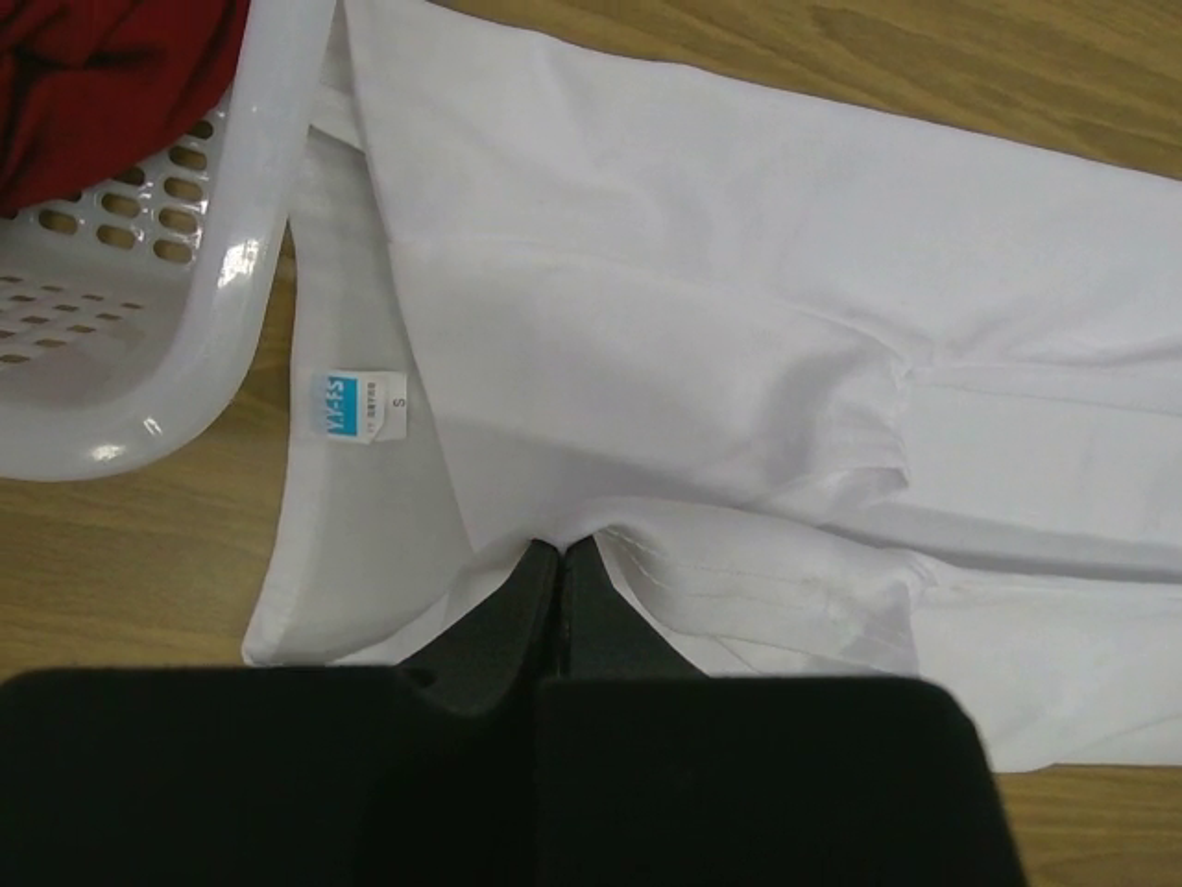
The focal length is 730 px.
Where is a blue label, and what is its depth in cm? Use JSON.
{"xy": [342, 416], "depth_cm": 24.4}
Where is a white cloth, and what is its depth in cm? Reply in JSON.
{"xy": [604, 285], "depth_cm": 25.3}
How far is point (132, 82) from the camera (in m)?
0.197
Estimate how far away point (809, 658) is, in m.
0.273
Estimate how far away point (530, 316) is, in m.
0.251
